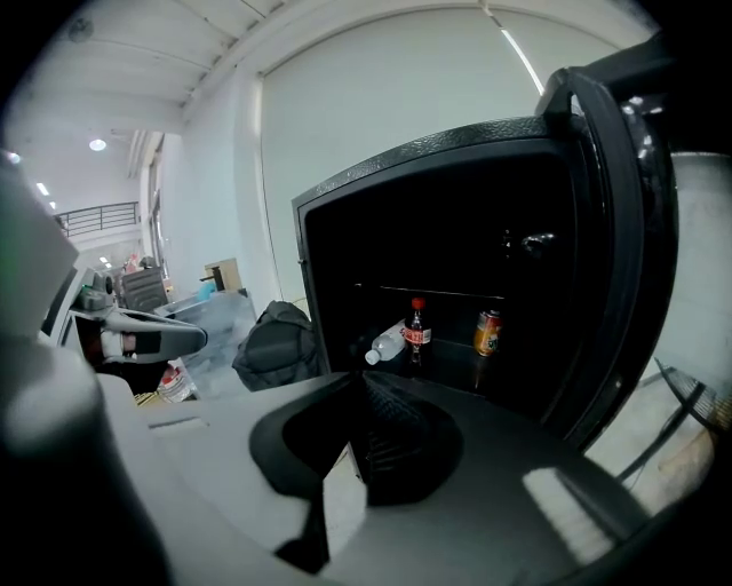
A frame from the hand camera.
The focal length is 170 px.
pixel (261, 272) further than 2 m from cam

no

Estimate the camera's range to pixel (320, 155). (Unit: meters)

roughly 0.779 m

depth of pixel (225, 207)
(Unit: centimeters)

roughly 88.7 cm

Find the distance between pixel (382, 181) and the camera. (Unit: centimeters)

roughly 16.8 cm

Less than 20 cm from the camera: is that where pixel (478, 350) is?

no

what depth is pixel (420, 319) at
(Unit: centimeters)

roughly 34.9 cm

